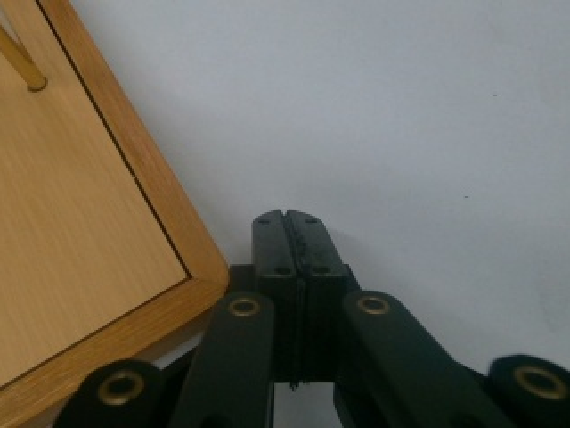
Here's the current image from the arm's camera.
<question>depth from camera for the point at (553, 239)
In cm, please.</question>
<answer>about 14.4 centimetres</answer>
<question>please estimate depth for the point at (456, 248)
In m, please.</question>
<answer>about 0.139 metres</answer>
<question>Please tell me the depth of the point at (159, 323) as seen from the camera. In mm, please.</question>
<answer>about 111 millimetres</answer>
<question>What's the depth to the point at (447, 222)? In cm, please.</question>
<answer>about 14.3 centimetres</answer>
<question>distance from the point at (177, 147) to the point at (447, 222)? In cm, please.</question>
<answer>about 10.2 centimetres</answer>
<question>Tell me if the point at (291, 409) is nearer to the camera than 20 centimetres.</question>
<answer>yes</answer>
